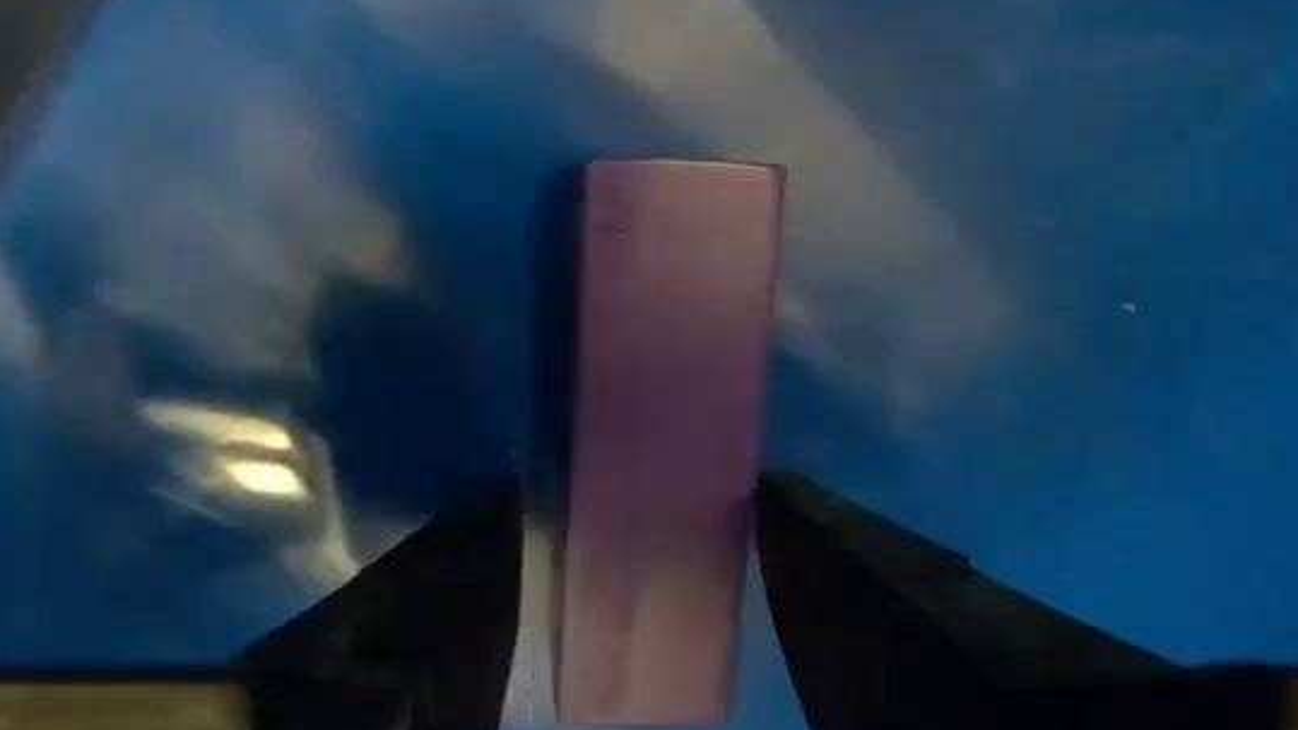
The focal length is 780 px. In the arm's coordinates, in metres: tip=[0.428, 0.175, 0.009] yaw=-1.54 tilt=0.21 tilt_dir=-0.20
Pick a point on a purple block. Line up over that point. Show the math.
Purple block: at (673, 367)
Spot straight below the gripper: (650, 508)
Error right in the image: about 0.002 m
Error up in the image: about 0.022 m
Image right, in the arm's axes = (cos(yaw), sin(yaw)) = (cos(-1.54), sin(-1.54)) = (0.031, -1.000)
Image up, in the arm's axes = (-sin(yaw), cos(yaw)) = (1.000, 0.031)
Move = error right * image right + error up * image up = 0.002 * (0.031, -1.000) + 0.022 * (1.000, 0.031) = (0.022, -0.001) m
New position = tip + move = (0.428, 0.175) + (0.022, -0.001) = (0.450, 0.174) m
Distance to move = sqrt(0.022^2 + (-0.001)^2) = 0.022 m
Lined up to begin with (within 0.02 m)? 0.022 >= 0.02, so no
